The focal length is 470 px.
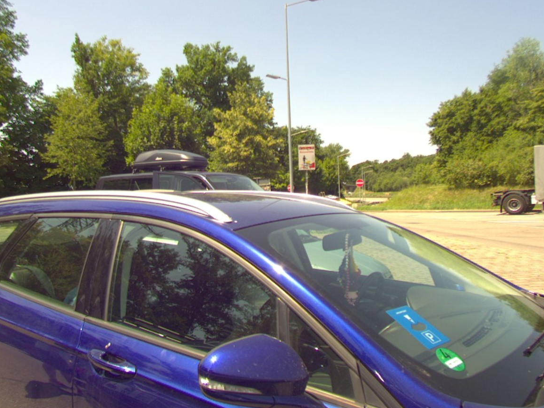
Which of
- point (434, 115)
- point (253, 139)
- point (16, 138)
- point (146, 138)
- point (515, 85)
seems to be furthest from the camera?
point (434, 115)

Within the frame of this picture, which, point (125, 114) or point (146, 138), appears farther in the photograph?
point (125, 114)

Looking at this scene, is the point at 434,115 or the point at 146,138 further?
the point at 434,115

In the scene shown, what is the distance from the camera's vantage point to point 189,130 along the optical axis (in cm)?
3620

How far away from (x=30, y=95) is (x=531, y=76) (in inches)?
1800

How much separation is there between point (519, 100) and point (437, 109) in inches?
334

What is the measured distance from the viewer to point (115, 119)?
4401 centimetres

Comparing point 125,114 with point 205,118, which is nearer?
point 125,114

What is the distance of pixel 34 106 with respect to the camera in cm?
3722

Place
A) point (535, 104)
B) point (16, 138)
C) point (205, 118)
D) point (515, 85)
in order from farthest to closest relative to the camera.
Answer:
point (205, 118) > point (515, 85) > point (535, 104) > point (16, 138)

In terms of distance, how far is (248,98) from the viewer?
2471 centimetres

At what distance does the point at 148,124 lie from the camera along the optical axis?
113 feet

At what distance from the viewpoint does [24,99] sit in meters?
38.0

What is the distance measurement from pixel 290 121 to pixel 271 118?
3278 mm

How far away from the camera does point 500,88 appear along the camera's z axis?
167 feet

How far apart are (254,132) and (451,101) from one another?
3437cm

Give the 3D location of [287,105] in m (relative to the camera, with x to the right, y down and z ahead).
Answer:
(0.82, -5.53, 27.30)

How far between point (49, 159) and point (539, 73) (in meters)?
43.3

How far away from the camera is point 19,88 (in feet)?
116

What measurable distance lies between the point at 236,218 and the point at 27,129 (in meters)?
39.1

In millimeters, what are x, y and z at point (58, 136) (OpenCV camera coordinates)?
(-14891, -4577, 31213)

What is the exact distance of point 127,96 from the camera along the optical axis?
4874 centimetres

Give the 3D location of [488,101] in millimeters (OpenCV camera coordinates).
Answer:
(21169, -9901, 49187)
